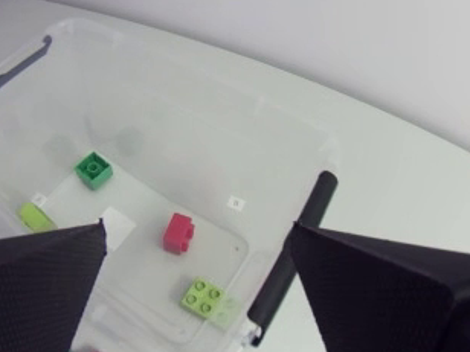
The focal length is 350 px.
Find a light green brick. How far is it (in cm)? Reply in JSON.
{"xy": [209, 297], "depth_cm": 30.2}
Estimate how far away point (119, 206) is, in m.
0.38
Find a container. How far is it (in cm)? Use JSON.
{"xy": [188, 101], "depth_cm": 28.9}
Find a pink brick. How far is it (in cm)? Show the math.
Location: (179, 235)
Edge pixels: (172, 252), (185, 214)
Size in the image = √((185 - 172)² + (252 - 214)²) = 40 px
Real size ≈ 4.0 cm
Distance from the camera = focal length · real size / size in the image = 350 · 4.0 / 40 = 35.0 cm
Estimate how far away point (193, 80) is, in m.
0.27
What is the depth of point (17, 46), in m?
0.56
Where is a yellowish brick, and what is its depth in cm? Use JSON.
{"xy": [37, 212], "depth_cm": 33.0}
